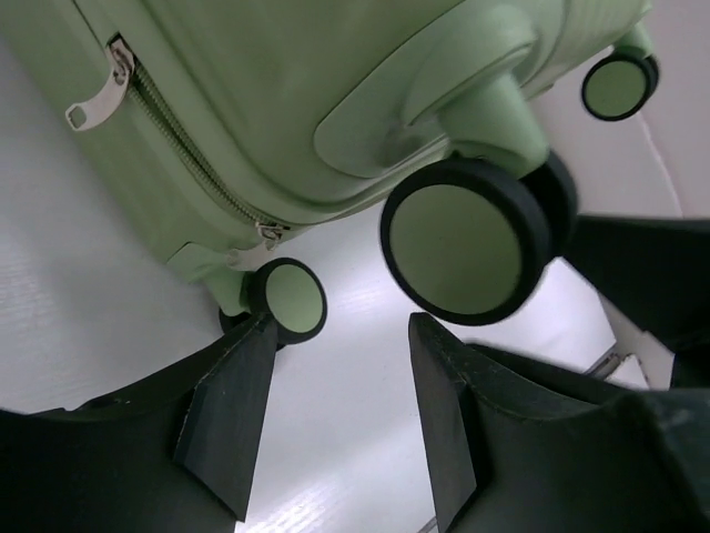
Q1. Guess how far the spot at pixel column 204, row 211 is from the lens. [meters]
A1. 0.188 m.

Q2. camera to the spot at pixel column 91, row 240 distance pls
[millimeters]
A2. 251 mm.

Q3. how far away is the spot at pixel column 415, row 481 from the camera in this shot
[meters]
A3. 0.349 m.

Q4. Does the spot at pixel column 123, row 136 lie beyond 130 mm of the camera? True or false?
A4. True.

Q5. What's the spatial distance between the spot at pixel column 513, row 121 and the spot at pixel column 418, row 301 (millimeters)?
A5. 65 mm.

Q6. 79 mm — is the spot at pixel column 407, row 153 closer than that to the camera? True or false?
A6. False.

